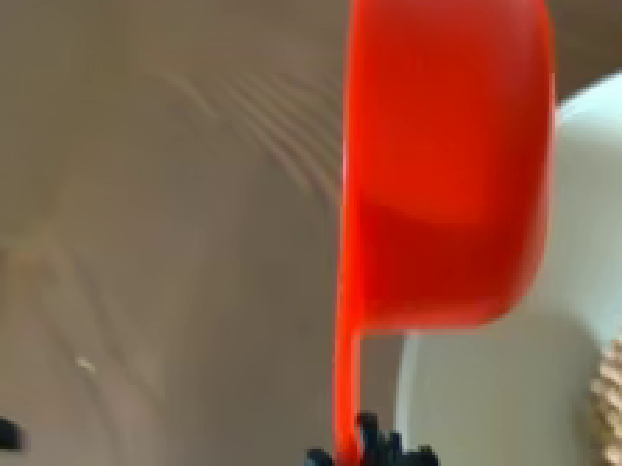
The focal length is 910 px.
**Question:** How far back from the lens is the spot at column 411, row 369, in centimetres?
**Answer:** about 28 cm

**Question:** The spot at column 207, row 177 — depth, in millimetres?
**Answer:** about 684 mm

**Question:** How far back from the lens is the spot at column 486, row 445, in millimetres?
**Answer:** about 284 mm

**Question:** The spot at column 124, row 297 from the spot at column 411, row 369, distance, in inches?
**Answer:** about 19 in

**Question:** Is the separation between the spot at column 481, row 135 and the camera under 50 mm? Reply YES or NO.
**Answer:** NO

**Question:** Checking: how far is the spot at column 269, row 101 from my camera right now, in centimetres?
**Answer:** about 64 cm

